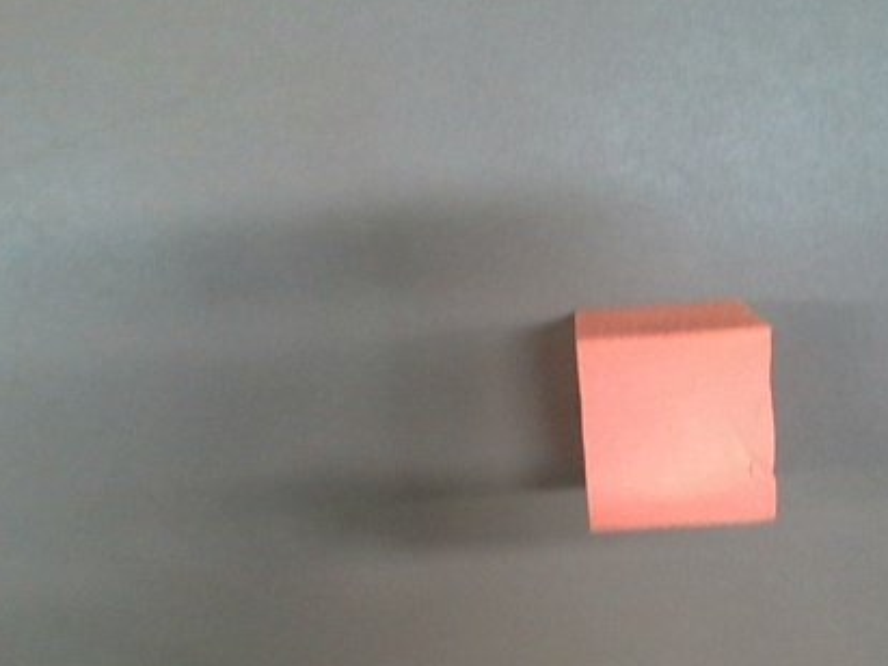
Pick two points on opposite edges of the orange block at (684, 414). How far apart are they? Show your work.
Real size ≈ 6.1 cm
Endpoints: (581, 421), (773, 409)
Size in pixels = √((773 − 581)² + (421 − 409)²) = 192 px
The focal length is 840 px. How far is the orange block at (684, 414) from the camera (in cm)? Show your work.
Distance from the camera = focal length × real size / size in pixels = 840 × 6.1 / 192 = 26.7 cm
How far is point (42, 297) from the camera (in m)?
0.330
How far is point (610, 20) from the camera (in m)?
0.285
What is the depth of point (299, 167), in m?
0.308
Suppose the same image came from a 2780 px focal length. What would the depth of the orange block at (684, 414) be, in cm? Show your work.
Distance from the camera = focal length × real size / size in pixels = 2780 × 6.1 / 192 = 88.3 cm
